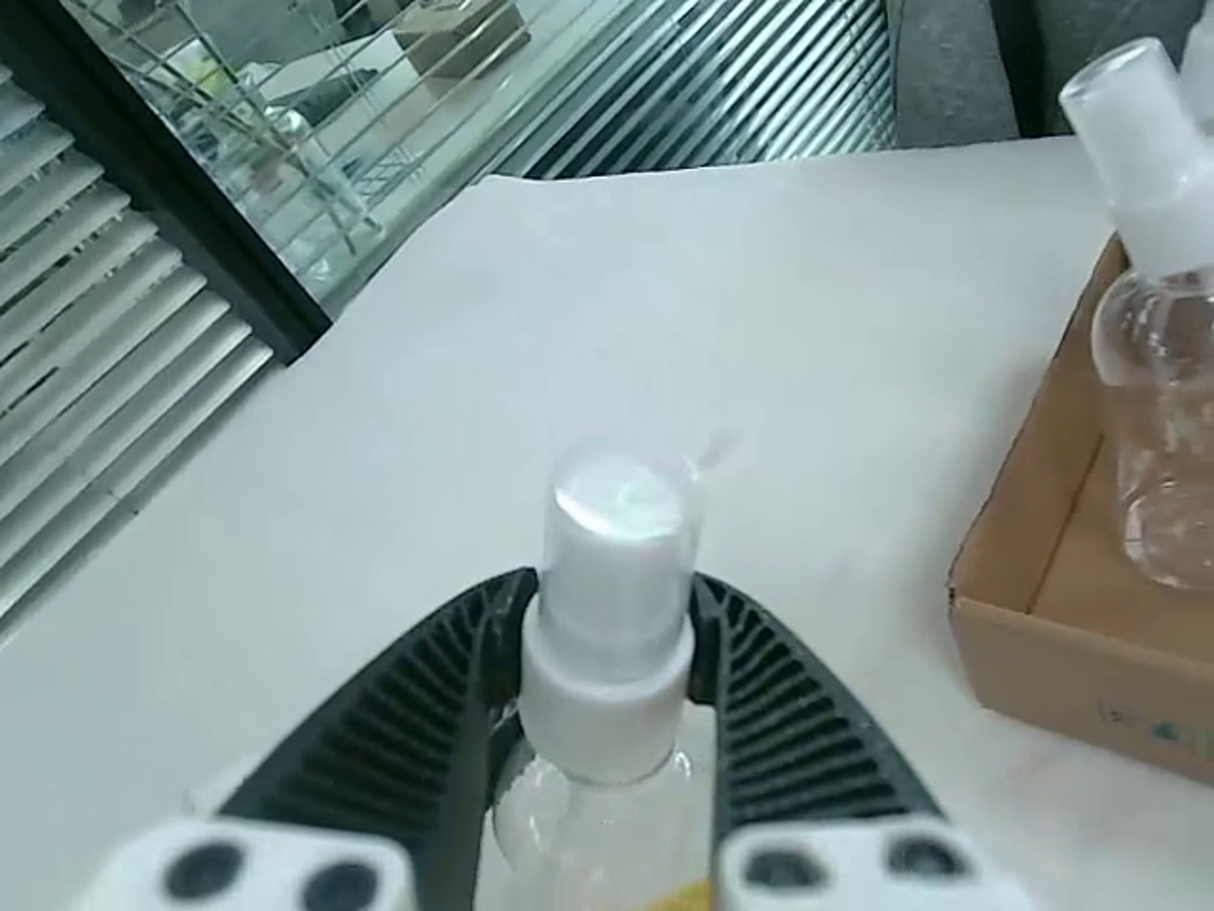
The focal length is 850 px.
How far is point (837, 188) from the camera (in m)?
0.45
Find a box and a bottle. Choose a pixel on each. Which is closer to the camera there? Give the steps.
Box: pixel (1082, 650), depth ≈ 19.3 cm
Bottle: pixel (1148, 150), depth ≈ 16.3 cm
Comparison: 16.3 < 19.3
Closer to the camera: bottle
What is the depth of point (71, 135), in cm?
55.1
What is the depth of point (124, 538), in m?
0.54
